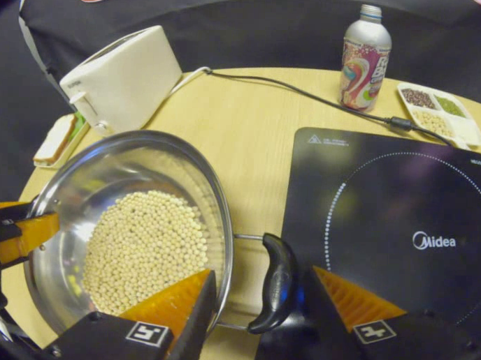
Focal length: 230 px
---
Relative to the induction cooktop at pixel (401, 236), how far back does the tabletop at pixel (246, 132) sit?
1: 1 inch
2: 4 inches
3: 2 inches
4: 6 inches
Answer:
4: 6 inches
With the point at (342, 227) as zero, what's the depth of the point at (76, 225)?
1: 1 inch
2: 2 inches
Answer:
2: 2 inches
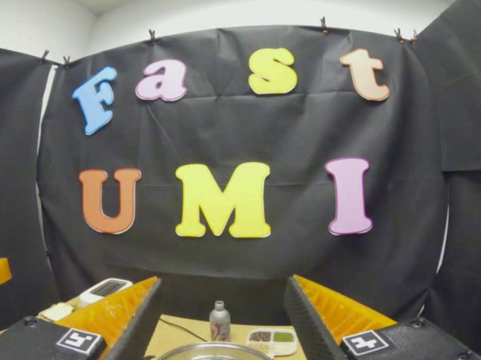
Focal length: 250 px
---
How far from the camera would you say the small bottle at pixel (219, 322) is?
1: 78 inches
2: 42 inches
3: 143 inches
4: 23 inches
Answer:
4: 23 inches
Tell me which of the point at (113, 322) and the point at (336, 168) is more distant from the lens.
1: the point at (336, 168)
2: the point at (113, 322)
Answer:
1: the point at (336, 168)
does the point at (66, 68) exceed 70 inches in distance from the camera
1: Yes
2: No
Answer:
2: No
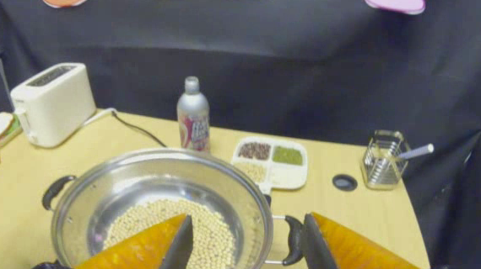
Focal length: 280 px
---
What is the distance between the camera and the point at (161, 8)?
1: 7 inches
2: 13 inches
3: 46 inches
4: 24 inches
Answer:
4: 24 inches
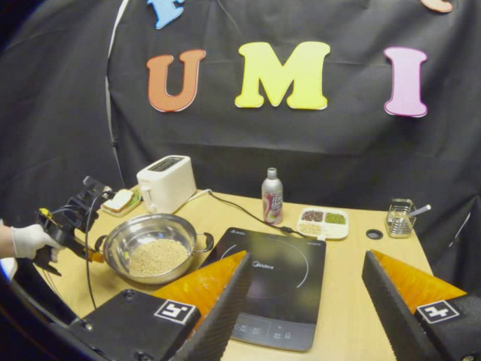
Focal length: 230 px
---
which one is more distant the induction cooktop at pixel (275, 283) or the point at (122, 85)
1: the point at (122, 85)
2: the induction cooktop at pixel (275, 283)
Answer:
1: the point at (122, 85)
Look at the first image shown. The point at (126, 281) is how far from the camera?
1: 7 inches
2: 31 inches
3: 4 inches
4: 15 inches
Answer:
1: 7 inches
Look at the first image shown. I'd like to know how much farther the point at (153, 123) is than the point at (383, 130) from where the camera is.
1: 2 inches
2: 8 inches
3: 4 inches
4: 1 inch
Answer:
3: 4 inches
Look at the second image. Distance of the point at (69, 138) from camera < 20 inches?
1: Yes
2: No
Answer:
2: No
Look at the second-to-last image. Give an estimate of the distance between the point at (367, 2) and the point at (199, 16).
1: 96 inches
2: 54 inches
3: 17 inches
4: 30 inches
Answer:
3: 17 inches
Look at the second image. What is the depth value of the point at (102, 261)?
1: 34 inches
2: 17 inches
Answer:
1: 34 inches
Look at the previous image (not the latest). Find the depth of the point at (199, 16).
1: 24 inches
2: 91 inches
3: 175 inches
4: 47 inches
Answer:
1: 24 inches
